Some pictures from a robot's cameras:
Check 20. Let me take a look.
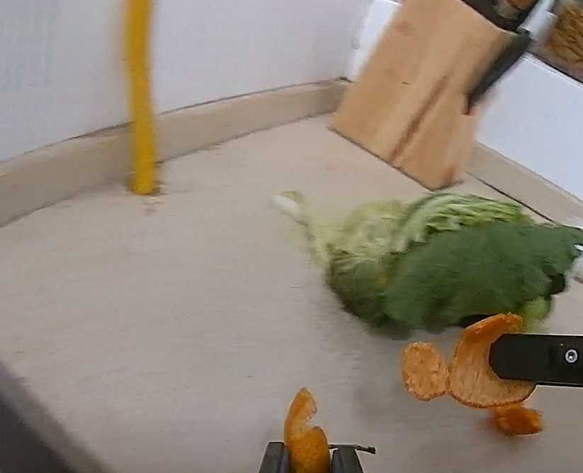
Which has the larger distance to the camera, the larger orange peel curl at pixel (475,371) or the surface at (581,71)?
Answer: surface at (581,71)
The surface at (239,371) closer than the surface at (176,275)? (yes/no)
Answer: yes
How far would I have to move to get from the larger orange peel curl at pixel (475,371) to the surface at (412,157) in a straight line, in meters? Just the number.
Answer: 0.416
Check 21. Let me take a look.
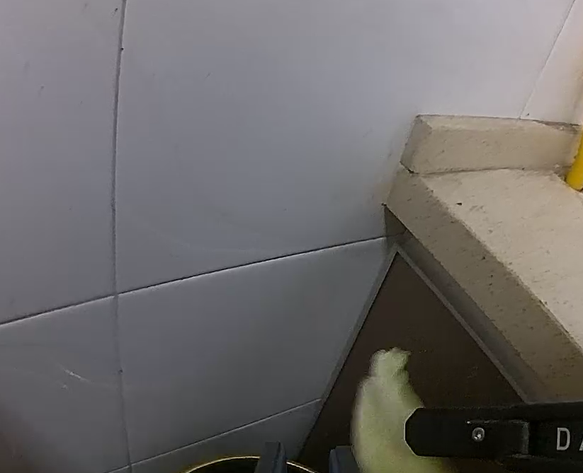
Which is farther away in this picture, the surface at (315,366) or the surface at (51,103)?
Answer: surface at (315,366)
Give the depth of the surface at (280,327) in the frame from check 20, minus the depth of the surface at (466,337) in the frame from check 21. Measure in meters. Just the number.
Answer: -0.060
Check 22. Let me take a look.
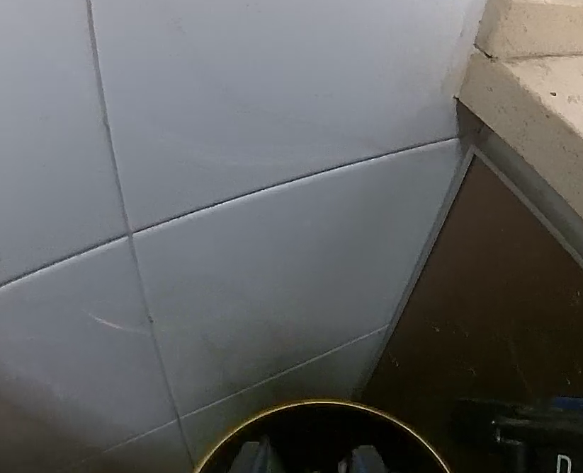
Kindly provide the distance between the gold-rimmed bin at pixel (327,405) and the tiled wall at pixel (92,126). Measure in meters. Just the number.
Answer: 0.285
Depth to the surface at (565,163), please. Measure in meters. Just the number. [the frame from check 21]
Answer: 0.459
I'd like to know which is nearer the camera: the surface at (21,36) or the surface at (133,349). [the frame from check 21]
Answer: surface at (21,36)
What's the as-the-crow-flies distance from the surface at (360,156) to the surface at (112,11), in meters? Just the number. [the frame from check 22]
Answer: 0.174
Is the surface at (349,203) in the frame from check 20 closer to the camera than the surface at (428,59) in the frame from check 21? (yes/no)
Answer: no
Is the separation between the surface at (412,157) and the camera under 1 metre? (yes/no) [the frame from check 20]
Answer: yes
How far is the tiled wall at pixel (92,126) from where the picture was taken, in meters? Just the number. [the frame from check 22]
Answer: 0.219
